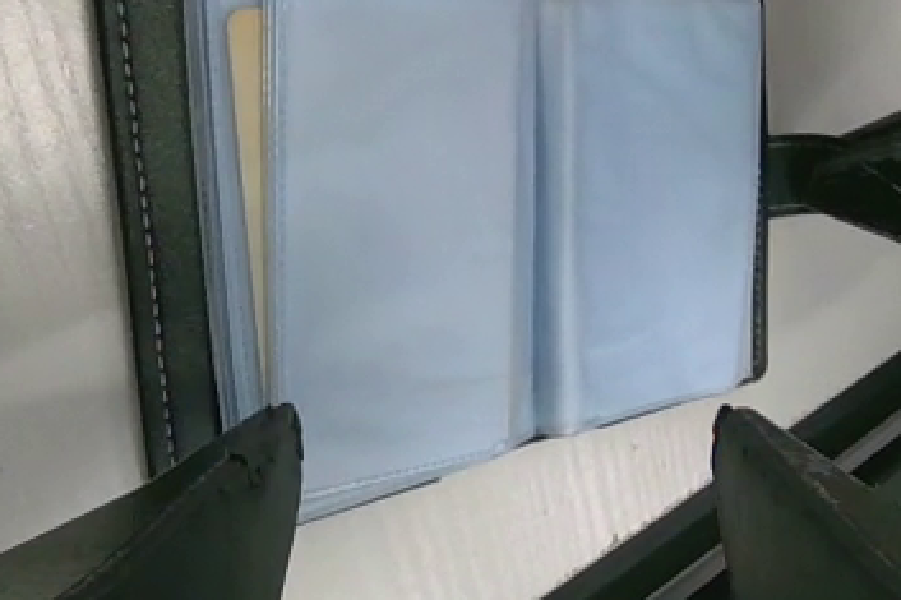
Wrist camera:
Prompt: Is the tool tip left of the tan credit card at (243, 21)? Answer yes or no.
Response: no

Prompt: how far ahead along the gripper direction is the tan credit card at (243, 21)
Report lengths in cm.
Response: 5.1

